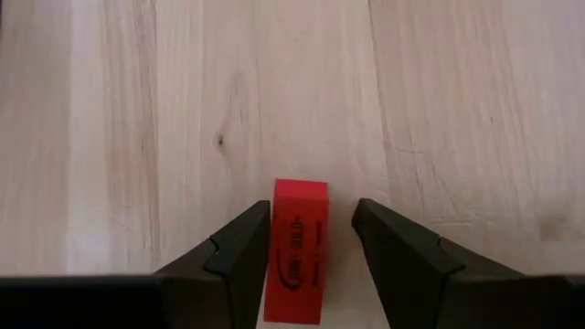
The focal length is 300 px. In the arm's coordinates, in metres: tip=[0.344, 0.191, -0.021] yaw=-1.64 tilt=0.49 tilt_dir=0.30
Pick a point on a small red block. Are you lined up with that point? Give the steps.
Small red block: at (299, 247)
Going straight down, the gripper lands at: (320, 212)
Error right in the picture ≈ -0.004 m
Error up in the picture ≈ -0.008 m
Picture right, in the arm's axes = (cos(yaw), sin(yaw)) = (cos(-1.64), sin(-1.64)) = (-0.069, -0.998)
Picture up, in the arm's axes = (-sin(yaw), cos(yaw)) = (0.998, -0.069)
Move = error right * picture right + error up * picture up = -0.004 * (-0.069, -0.998) + (-0.008) * (0.998, -0.069) = (-0.008, 0.005) m
New position = tip + move = (0.344, 0.191) + (-0.008, 0.005) = (0.336, 0.196) m
Distance to move = sqrt((-0.008)^2 + 0.005^2) = 0.009 m
Lined up (within 0.02 m)? 0.009 < 0.02, so yes
